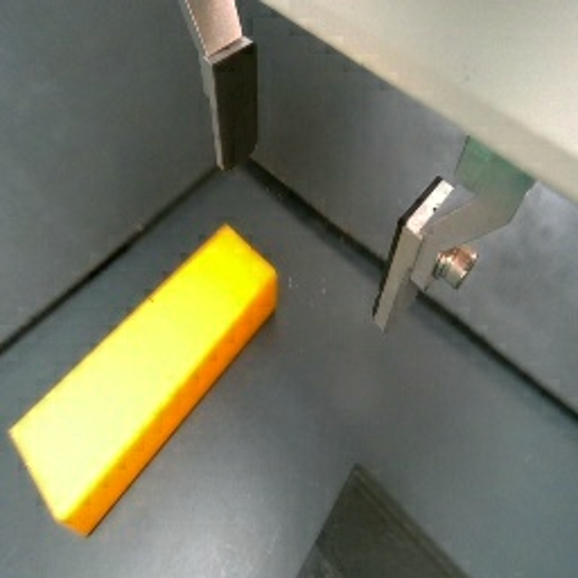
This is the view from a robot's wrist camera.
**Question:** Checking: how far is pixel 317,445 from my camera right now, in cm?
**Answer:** 21 cm

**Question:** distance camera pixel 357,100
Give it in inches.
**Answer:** 11 in

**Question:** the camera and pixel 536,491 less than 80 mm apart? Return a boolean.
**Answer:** False

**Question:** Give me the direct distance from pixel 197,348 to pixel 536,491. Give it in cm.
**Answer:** 21 cm

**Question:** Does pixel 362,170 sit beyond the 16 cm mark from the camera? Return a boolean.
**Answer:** True

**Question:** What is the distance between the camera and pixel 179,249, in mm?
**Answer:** 277 mm

